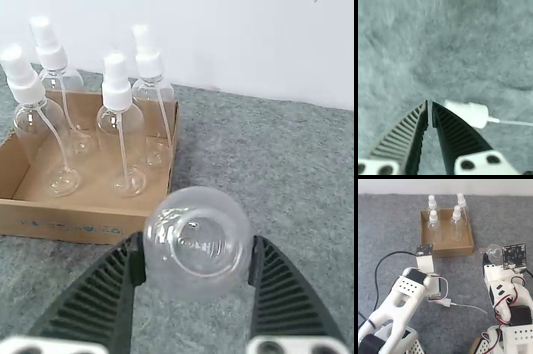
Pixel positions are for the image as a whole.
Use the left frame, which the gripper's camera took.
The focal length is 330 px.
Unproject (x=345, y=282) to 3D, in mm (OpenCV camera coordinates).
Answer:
(146, 92, 281)

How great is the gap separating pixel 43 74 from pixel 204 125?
0.626ft

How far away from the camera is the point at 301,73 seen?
42.7 centimetres

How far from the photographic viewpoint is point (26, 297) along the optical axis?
0.27 metres

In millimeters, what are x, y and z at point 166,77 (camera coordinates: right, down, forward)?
(-14, -142, 478)

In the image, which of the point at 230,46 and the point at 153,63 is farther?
the point at 230,46

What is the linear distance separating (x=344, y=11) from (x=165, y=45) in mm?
220

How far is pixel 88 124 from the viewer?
39.2 cm

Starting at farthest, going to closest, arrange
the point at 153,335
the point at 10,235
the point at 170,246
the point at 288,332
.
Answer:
the point at 10,235
the point at 153,335
the point at 170,246
the point at 288,332

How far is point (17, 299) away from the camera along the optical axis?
273 mm

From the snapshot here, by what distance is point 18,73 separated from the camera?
241 millimetres

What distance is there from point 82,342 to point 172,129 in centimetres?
28.2

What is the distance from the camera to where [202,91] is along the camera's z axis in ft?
1.53

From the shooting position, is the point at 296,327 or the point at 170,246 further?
the point at 170,246

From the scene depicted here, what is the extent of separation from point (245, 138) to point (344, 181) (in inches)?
4.81

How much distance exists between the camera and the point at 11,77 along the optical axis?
243 mm

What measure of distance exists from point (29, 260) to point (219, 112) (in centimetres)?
27.8

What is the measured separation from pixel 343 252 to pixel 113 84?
25.0 centimetres

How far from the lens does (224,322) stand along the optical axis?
0.861 ft

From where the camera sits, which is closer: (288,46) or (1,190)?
(1,190)

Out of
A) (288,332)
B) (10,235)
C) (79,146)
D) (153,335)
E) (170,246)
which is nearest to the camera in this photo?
(288,332)

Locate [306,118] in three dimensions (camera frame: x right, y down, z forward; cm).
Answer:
(17.0, -7.7, 42.7)

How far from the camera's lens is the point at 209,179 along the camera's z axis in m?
0.36
